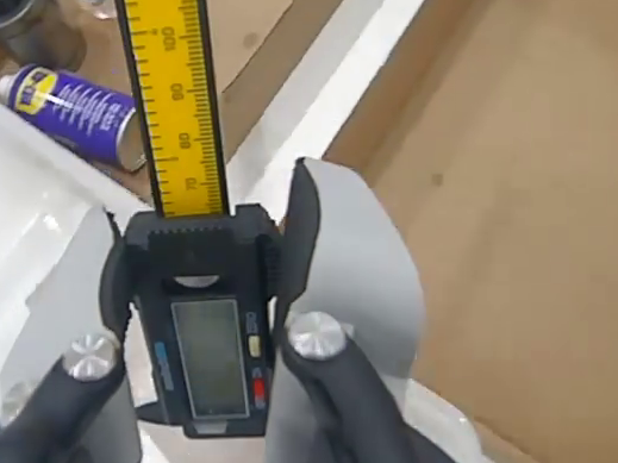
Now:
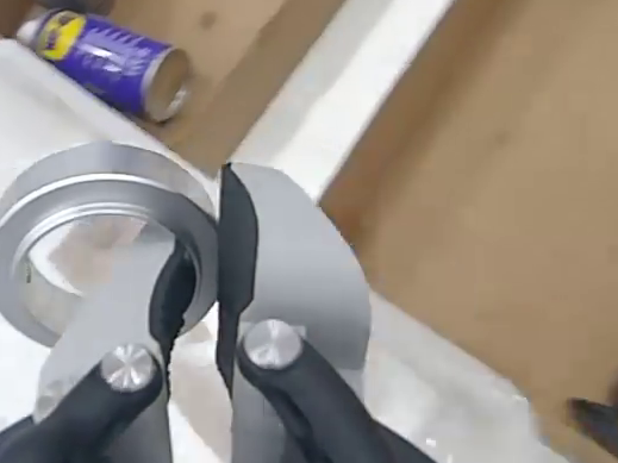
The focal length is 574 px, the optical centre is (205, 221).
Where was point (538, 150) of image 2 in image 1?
[475, 191]
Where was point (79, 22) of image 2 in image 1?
[52, 78]
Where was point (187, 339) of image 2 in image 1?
hidden
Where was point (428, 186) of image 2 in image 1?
hidden
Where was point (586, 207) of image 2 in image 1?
[518, 242]
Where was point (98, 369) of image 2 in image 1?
moved
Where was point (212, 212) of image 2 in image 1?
moved
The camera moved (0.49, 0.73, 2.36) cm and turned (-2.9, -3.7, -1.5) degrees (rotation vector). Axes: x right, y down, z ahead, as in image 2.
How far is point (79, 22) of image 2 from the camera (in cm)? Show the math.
In image 1: (52, 78)
Lens distortion: small
Corrected for the turn = (52, 78) rotated by (2.9, 3.7, 1.5) degrees = (93, 46)
Shift in y = 46 - 22 = 24 px
Pixels from centre = 46 - 221 = -175 px
Depth = (focal length * move down - pixels from centre * move ahead) / shift = (574 * 0.73 - (-175) * 2.36) / 24 = (419.02 - (-413)) / 24 = 832.02 / 24 = 34.7 cm
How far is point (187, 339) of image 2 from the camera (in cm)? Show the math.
In image 1: hidden, so can't triangulate
Depth by eye ~ 31.3 cm
